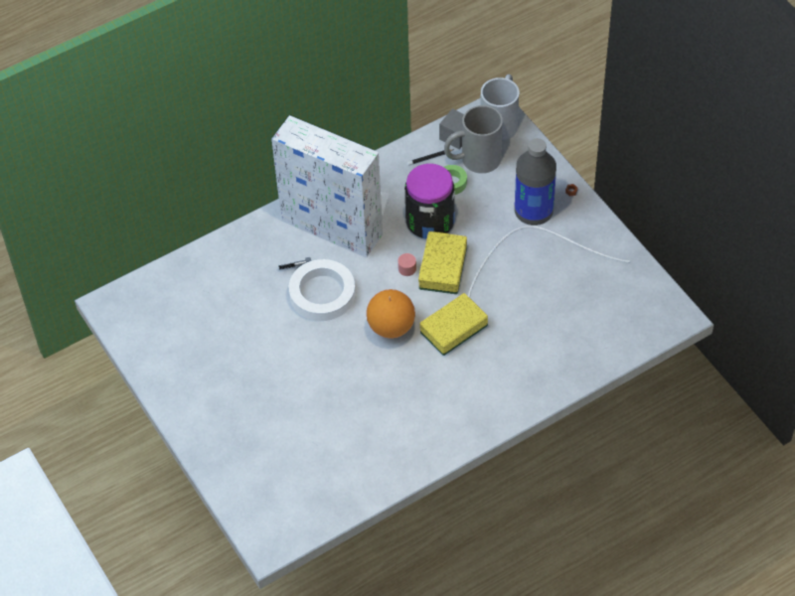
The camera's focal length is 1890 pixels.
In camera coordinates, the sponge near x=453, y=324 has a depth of 3.13m.
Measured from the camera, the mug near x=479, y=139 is 3.28m away.
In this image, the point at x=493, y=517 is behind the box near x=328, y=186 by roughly 0.50m.
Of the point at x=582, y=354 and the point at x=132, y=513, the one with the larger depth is the point at x=132, y=513.
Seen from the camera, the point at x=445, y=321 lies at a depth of 3.14m.
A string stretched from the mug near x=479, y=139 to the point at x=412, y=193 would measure 0.18m.
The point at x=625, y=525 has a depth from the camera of 3.63m.
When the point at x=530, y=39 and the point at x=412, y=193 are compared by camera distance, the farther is the point at x=530, y=39.
